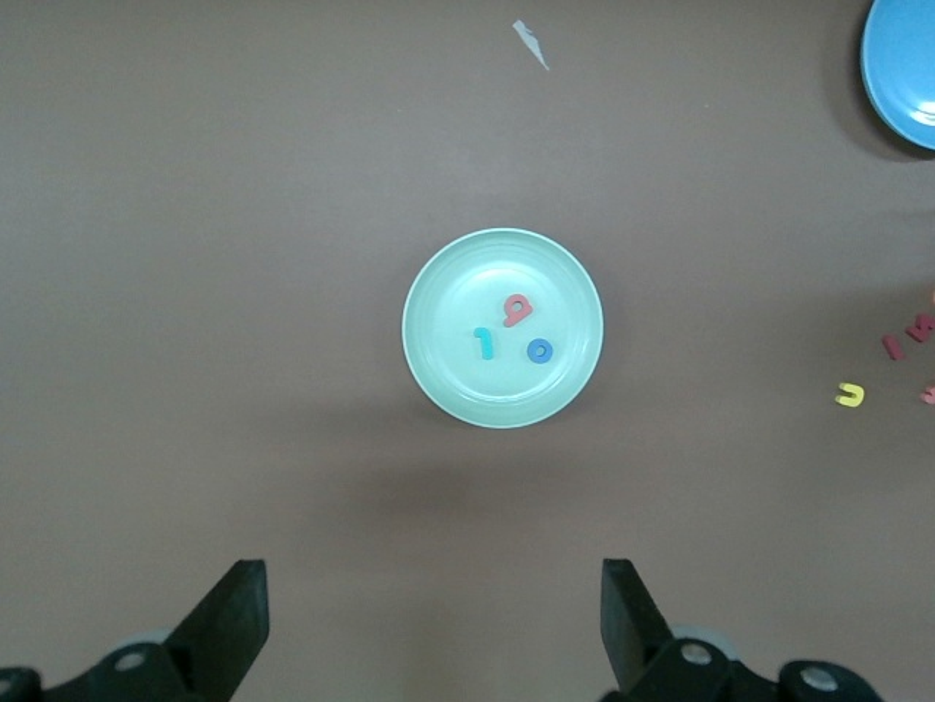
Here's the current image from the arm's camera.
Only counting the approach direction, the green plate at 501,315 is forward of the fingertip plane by 42 cm.
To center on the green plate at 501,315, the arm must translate right.
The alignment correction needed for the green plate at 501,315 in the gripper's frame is 4 cm to the right and 7 cm up.
